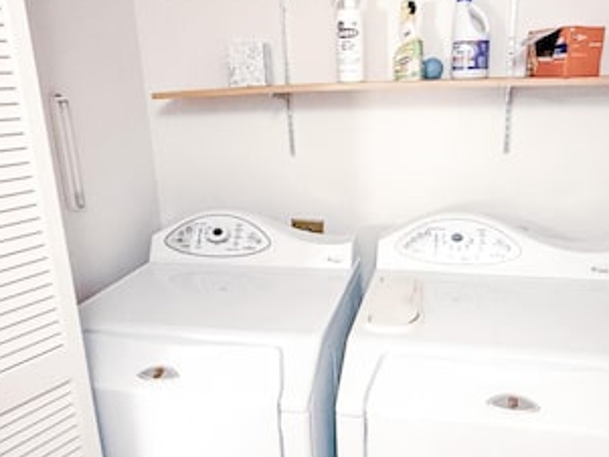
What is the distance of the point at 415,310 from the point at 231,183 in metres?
1.14

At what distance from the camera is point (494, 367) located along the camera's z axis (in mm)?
1252

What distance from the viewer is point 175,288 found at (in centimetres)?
182

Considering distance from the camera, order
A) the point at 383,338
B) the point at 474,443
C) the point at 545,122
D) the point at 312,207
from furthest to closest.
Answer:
the point at 312,207 > the point at 545,122 > the point at 383,338 > the point at 474,443

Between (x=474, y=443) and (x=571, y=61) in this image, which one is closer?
(x=474, y=443)

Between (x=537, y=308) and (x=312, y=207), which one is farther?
(x=312, y=207)

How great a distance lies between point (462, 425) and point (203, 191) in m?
1.57

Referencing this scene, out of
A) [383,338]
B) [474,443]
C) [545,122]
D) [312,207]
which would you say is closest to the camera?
[474,443]

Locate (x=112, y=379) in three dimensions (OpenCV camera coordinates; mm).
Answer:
(-521, 414, 1437)

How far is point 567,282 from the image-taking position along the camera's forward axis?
1646 mm

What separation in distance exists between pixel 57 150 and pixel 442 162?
1.43 meters

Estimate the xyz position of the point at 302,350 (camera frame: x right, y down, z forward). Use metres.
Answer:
(0.00, 0.33, 1.37)

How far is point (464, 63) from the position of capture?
1635mm

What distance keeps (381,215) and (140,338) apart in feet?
3.56

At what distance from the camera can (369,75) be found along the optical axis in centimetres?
193

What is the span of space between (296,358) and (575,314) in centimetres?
84

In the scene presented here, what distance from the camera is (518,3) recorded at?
173cm

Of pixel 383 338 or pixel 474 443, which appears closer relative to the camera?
pixel 474 443

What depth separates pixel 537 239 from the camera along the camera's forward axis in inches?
66.6

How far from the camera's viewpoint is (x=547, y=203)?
6.28ft

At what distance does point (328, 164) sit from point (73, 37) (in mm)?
1059

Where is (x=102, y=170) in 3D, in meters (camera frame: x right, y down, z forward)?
(-0.78, -0.23, 2.01)

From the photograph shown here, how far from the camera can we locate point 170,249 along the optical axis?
2066 millimetres
